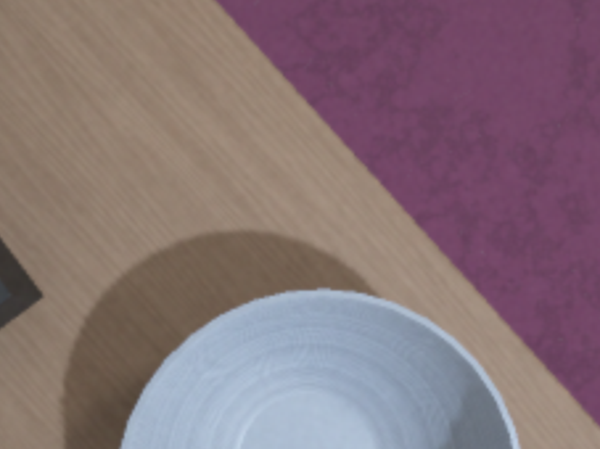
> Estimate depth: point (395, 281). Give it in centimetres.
The depth is 46.8 cm.
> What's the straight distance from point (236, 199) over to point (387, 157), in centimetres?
Approximately 80.6 cm.
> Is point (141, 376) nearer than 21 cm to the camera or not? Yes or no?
No.
